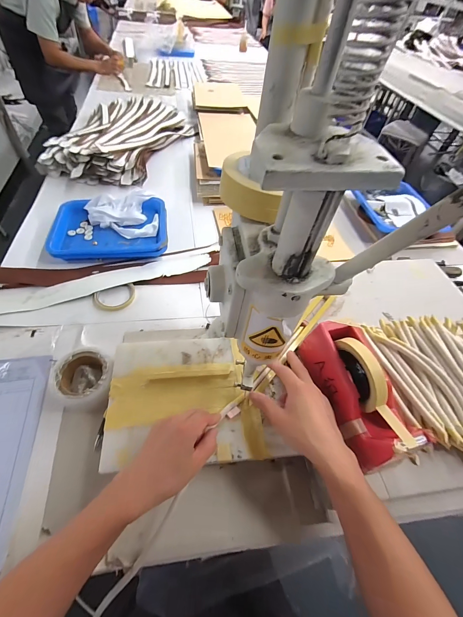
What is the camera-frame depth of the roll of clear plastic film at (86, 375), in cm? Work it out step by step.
Edge pixels: (83, 348), (83, 409)
Real size across the view ≈ 10.8 cm
Size in pixels = 409 - 348 = 61 px
Focal length ≈ 270 px
Distance = focal length * real size / size in pixels = 270 * 10.8 / 61 = 47.8 cm
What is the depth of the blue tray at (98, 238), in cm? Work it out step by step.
Edge pixels: (46, 239), (167, 234)
Real size across the view ≈ 32.5 cm
Size in pixels = sqrt((167 - 46)^2 + (239 - 234)^2) = 121 px
Distance = focal length * real size / size in pixels = 270 * 32.5 / 121 = 72.5 cm
